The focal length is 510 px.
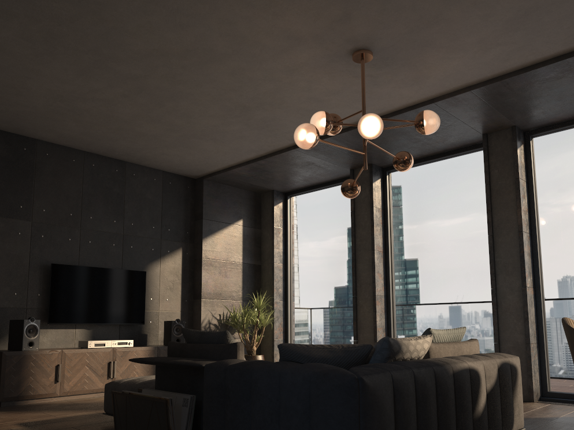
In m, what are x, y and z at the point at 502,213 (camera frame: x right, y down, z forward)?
(2.42, -0.02, 5.75)

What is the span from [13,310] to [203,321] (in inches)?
99.6

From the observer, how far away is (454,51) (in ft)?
14.4

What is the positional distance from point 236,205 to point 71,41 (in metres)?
4.24

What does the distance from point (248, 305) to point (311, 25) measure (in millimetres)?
4987

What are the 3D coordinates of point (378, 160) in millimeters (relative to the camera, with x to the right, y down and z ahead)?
(1237, -725, 6959)

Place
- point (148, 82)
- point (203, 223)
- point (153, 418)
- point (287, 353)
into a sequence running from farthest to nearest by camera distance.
point (203, 223), point (148, 82), point (153, 418), point (287, 353)

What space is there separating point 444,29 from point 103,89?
3127mm

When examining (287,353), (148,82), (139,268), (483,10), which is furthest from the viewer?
(139,268)

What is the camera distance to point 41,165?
246 inches

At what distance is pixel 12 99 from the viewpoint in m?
5.23

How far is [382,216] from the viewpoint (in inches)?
279

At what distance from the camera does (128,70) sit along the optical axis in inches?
184

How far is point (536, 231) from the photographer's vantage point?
18.6ft

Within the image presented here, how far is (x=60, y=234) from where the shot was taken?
6266 millimetres

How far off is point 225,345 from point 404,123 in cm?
356

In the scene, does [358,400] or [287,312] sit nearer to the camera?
[358,400]

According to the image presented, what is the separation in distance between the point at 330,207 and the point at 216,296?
220cm

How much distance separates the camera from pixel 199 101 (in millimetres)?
5290

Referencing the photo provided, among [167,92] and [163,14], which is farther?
[167,92]

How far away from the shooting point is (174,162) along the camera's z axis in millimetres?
7152

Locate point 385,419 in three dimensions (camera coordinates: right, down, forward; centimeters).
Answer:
(44, 91, 221)

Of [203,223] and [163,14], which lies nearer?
[163,14]
